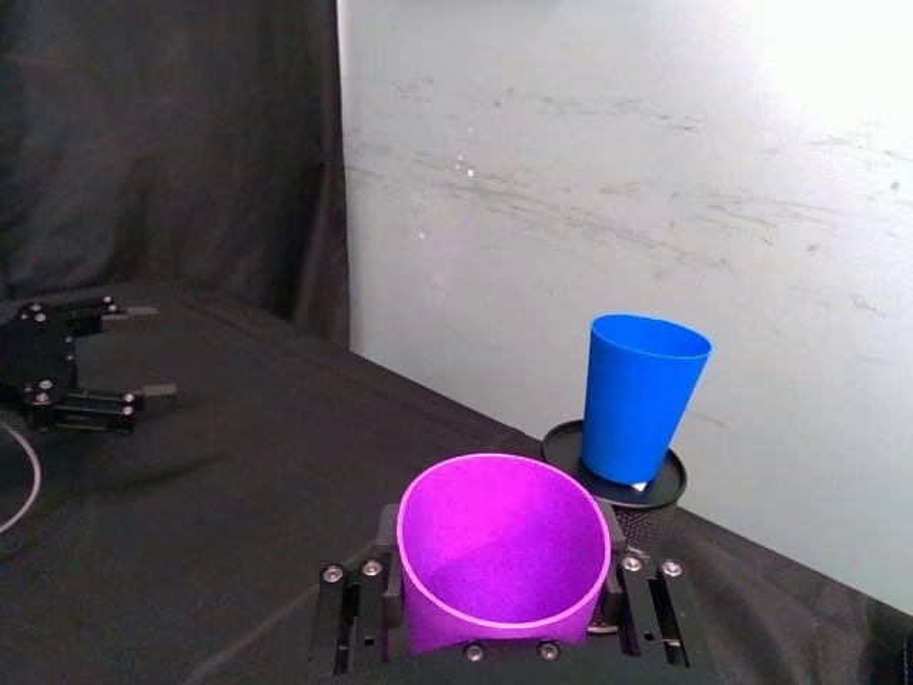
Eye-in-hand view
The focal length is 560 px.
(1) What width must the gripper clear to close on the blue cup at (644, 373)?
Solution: Probably around 0.050 meters.
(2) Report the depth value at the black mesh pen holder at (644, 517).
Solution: Maybe 0.296 meters.
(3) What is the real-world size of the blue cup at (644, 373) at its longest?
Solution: It's 0.099 meters long.
